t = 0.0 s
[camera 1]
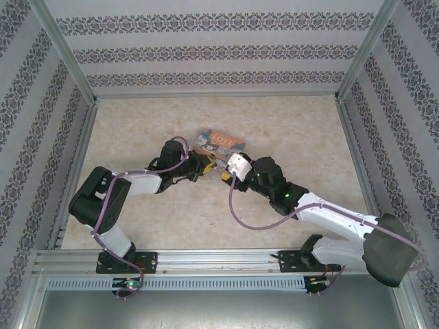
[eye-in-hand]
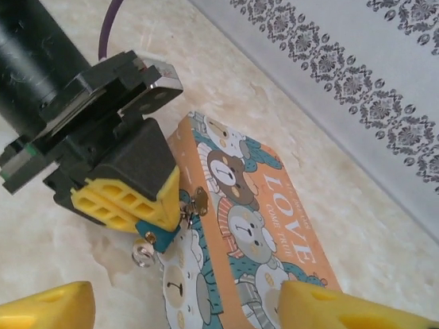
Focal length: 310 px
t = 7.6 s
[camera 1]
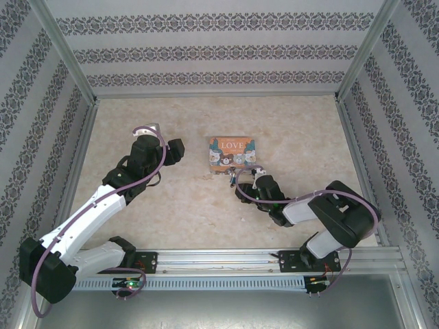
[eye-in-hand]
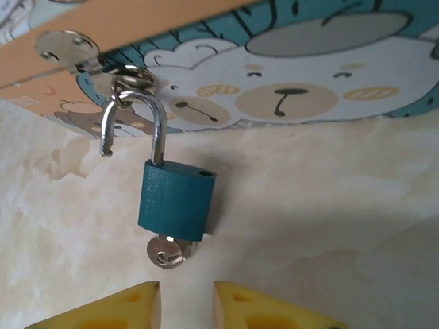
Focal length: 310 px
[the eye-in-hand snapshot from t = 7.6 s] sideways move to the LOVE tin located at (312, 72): right by 0.03 m
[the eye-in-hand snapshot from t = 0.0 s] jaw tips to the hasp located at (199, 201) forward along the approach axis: 0.13 m
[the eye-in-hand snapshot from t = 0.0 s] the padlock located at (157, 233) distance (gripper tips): 0.10 m
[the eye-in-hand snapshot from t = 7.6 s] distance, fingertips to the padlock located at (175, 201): 0.03 m
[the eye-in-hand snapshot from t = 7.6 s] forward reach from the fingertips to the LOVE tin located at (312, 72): 0.01 m
